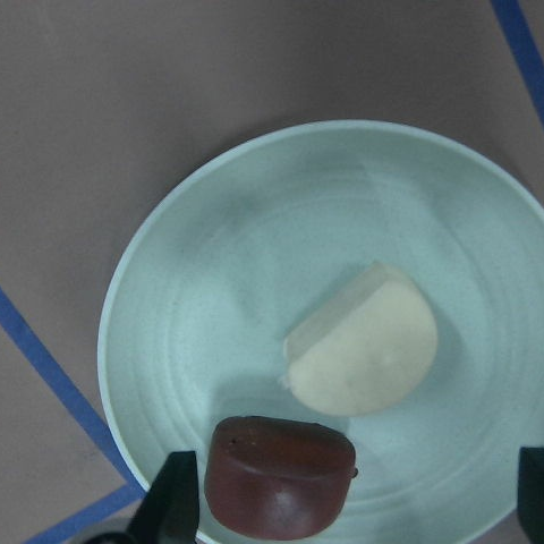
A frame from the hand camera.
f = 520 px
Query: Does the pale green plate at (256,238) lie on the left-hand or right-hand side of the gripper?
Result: Left
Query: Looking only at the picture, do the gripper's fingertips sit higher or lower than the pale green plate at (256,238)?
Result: Lower
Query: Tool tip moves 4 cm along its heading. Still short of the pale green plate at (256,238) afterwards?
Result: Yes
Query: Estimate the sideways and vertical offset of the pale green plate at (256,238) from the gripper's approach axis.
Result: 3.6 cm left and 6.6 cm up
